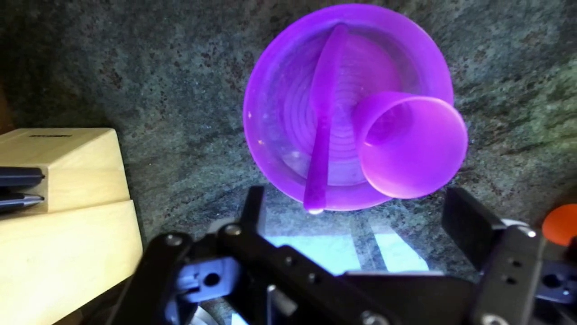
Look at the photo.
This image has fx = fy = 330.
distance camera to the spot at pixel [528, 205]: 40.2 cm.
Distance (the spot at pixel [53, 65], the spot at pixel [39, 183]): 15.4 cm.
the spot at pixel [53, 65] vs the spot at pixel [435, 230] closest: The spot at pixel [53, 65].
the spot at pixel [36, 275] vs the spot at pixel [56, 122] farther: The spot at pixel [56, 122].
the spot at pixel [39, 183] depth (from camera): 26.1 cm.
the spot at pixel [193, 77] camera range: 34.9 cm.
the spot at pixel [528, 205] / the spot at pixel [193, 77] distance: 42.0 cm.
